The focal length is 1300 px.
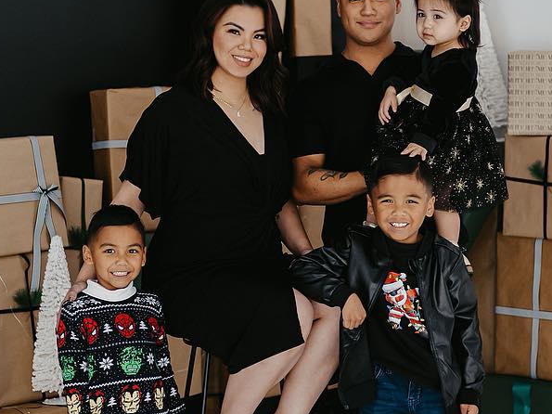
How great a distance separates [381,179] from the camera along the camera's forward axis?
2.87 metres

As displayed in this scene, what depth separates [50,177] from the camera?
3.78m

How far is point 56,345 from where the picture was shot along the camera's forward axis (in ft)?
11.7

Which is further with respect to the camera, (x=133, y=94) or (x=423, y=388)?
(x=133, y=94)

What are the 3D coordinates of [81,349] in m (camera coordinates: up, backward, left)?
(-0.31, -2.86, 0.43)

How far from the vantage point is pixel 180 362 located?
3.94 m

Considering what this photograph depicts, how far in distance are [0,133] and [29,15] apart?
1.26ft

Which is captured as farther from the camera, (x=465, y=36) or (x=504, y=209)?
(x=504, y=209)

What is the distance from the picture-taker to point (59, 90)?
4173mm

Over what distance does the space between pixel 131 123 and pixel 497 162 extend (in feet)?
4.14

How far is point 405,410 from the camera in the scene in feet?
9.81

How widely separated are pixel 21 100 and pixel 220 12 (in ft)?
3.83

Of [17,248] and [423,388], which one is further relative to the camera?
[17,248]

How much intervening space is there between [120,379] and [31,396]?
93 centimetres

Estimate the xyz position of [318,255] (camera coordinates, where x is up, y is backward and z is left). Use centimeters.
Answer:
(-11, -298, -10)

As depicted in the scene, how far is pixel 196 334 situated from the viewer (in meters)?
3.02

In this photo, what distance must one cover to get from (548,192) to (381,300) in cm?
123

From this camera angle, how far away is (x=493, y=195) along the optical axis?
10.5ft

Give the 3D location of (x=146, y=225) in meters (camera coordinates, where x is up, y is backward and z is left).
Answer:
(-0.05, -3.87, 0.38)

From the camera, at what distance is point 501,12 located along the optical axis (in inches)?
173

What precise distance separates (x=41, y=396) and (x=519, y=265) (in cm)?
153
